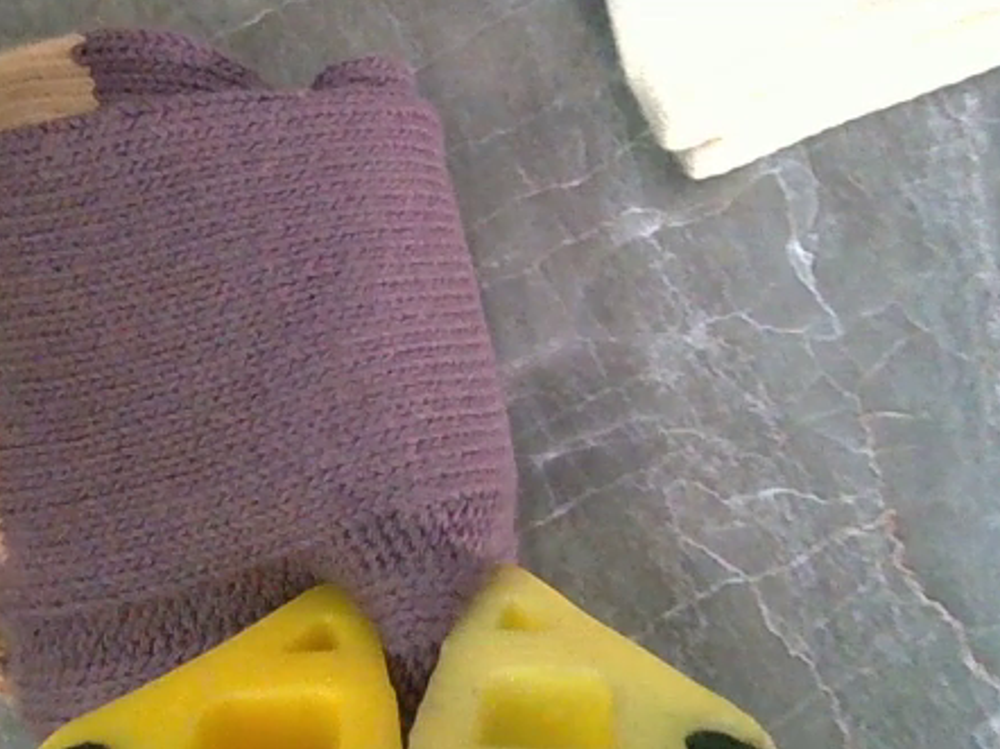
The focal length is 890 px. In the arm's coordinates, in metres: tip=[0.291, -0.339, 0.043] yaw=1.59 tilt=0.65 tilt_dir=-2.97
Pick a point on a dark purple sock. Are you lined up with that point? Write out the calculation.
Dark purple sock: pixel (231, 347)
Spot straight below the gripper: (452, 593)
Offset right in the picture ~ -0.017 m
Offset up in the picture ~ 0.029 m
Picture right, in the arm's axes = (cos(yaw), sin(yaw)) = (cos(1.59), sin(1.59)) = (-0.019, 1.000)
Picture up, in the arm's axes = (-sin(yaw), cos(yaw)) = (-1.000, -0.019)
Move = offset right * picture right + offset up * picture up = -0.017 * (-0.019, 1.000) + 0.029 * (-1.000, -0.019) = (-0.029, -0.018) m
New position = tip + move = (0.291, -0.339) + (-0.029, -0.018) = (0.262, -0.357) m
Length of the move = sqrt((-0.029)**2 + (-0.018)**2) = 0.034 m
Lined up (within 0.02 m)? 0.034 >= 0.02, so no
